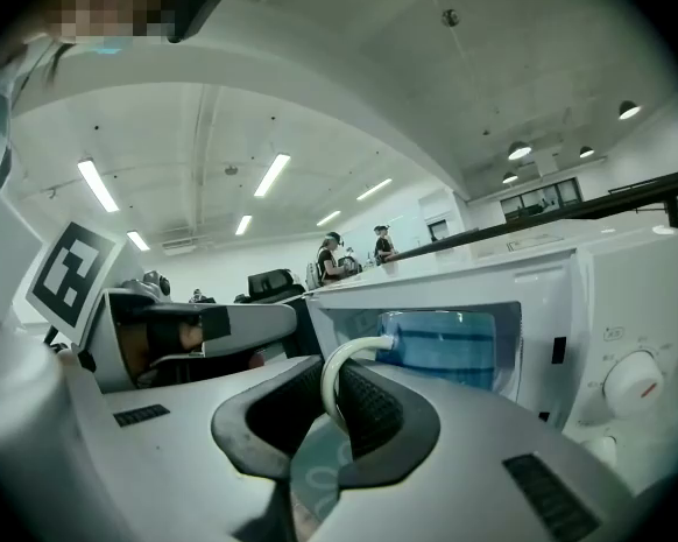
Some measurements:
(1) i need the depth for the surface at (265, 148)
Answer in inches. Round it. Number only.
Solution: 108
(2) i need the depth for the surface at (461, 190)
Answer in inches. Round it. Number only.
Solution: 160
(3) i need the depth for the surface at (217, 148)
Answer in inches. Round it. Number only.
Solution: 88
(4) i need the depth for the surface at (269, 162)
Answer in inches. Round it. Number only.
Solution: 125
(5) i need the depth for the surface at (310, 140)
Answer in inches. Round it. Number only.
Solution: 114
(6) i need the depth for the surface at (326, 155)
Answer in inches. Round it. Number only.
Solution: 139
